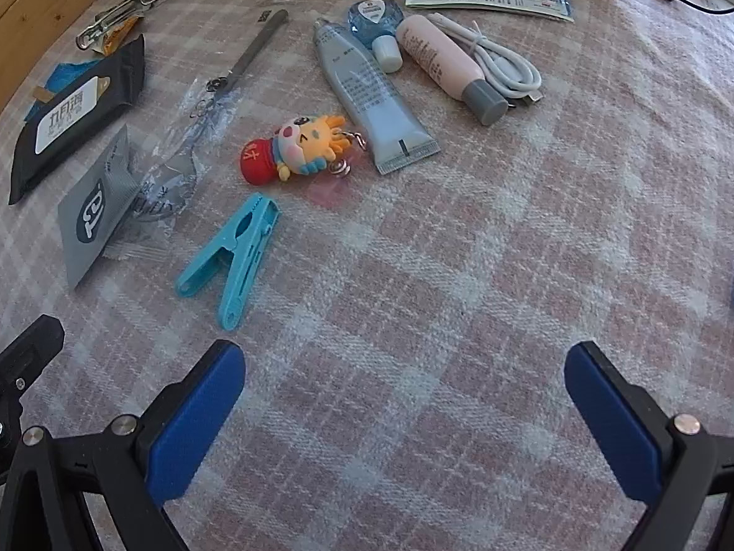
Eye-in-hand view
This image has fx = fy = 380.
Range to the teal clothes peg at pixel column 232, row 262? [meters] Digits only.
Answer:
0.144
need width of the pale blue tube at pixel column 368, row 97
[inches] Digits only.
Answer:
1.0
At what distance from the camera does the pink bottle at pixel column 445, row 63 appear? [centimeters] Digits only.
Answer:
16.2
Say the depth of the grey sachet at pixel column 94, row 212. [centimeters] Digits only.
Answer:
15.8
